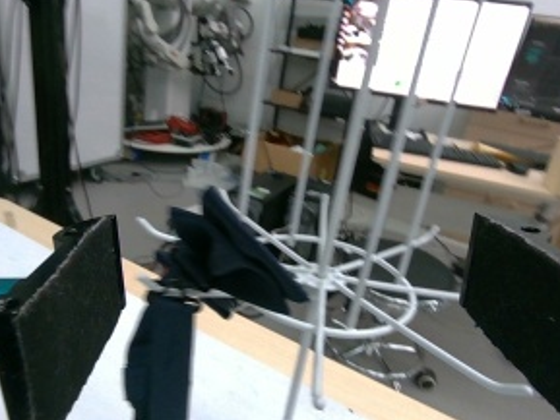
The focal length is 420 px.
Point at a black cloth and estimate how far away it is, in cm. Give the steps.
Position in the image: (157, 368)
Endpoints: (129, 362), (191, 368)
Span in the image = sqrt((191 - 129)^2 + (368 - 362)^2) = 62 px
Physical span: about 2.8 cm
Distance from the camera = focal length * physical span / span in the image = 420 * 2.8 / 62 = 19.0 cm
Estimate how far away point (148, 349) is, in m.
0.18
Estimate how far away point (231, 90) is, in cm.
350.4
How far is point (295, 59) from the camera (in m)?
3.26
